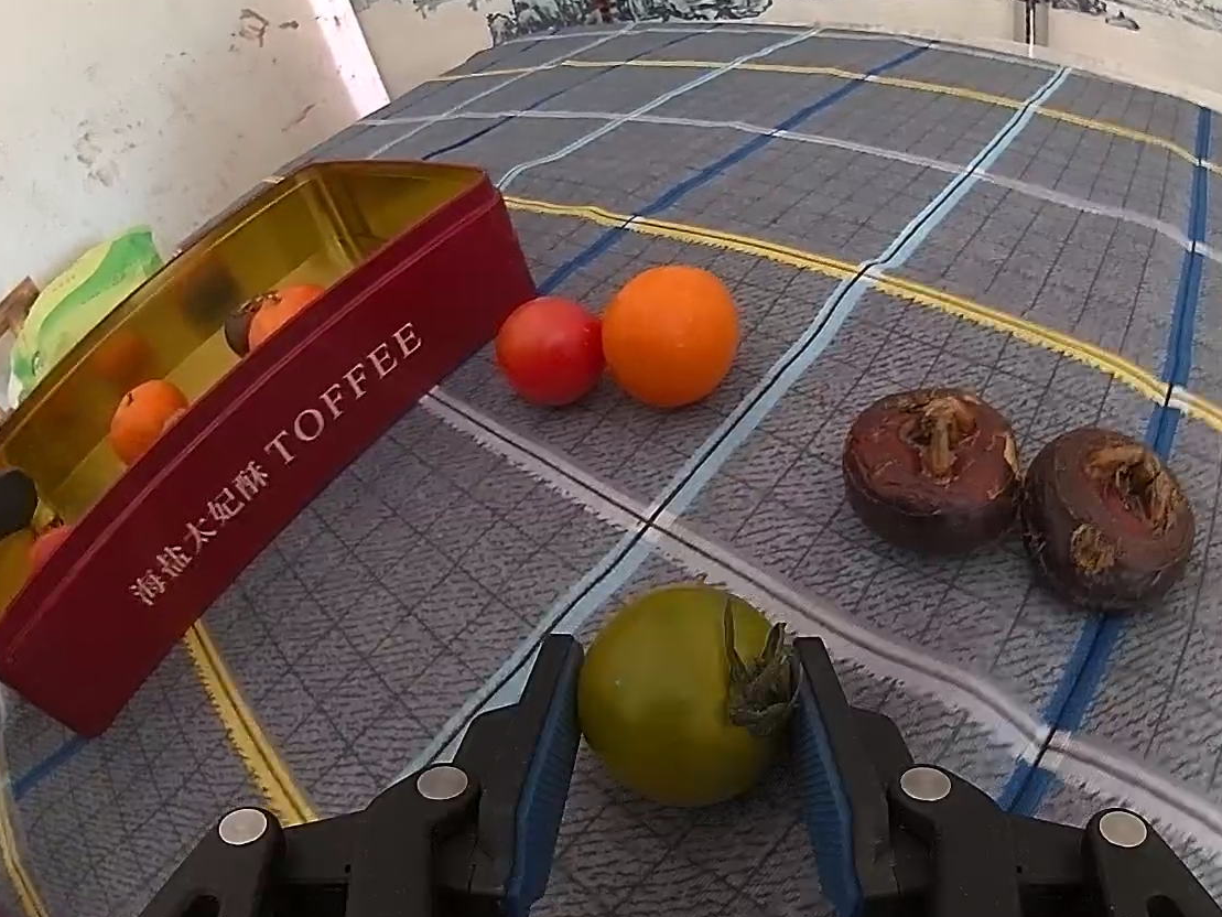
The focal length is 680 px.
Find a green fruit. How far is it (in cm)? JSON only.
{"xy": [685, 682], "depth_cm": 10.1}
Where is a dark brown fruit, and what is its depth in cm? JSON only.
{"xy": [1107, 522], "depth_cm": 11.4}
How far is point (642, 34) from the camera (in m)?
0.530
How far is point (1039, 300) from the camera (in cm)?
19.2
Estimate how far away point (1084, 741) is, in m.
0.106
